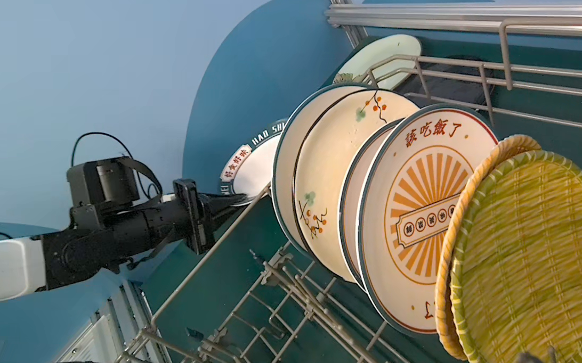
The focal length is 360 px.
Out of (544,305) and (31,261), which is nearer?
(544,305)

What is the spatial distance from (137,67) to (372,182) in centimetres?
53.9

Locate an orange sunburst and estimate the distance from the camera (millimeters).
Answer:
(421,227), 319 millimeters

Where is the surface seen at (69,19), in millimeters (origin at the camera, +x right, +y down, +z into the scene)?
(-333, -234, 607)

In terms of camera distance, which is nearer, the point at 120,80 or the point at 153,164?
the point at 120,80

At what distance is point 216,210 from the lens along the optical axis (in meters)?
0.55

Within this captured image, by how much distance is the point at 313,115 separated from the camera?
0.37 meters

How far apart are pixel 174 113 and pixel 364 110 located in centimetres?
45.7

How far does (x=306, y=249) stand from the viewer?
1.191 ft

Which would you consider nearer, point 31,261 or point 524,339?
point 524,339

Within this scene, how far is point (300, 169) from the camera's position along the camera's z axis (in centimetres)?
36.5

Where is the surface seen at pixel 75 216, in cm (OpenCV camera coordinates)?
(-23.4, 3.6, 44.2)

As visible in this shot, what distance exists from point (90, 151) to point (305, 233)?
1.576 ft

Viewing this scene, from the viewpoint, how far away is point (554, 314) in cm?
26.8

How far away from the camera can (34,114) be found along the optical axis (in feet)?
2.04

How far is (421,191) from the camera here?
317mm

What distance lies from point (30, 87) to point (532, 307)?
71.4cm

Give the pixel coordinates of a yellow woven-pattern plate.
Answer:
[532, 261]

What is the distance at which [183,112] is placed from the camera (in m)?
0.73
